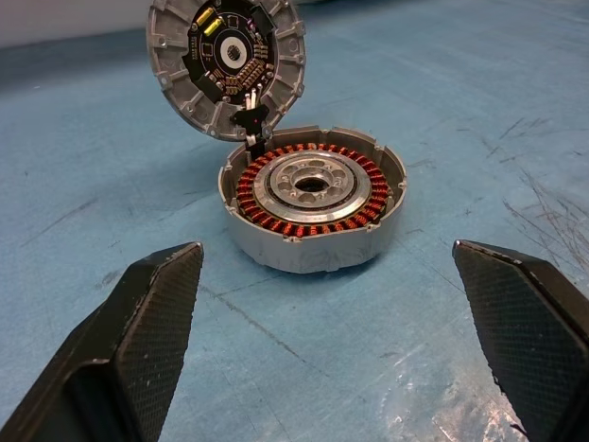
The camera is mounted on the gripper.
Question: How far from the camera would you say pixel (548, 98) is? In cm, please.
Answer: 31.5 centimeters

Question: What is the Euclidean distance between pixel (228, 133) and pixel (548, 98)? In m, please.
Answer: 0.284 meters

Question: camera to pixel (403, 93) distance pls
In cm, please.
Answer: 33.2 centimeters

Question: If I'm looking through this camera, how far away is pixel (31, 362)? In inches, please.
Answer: 6.2 inches

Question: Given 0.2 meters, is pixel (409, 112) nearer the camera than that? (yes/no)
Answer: no

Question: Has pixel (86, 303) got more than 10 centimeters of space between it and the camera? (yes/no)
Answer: yes

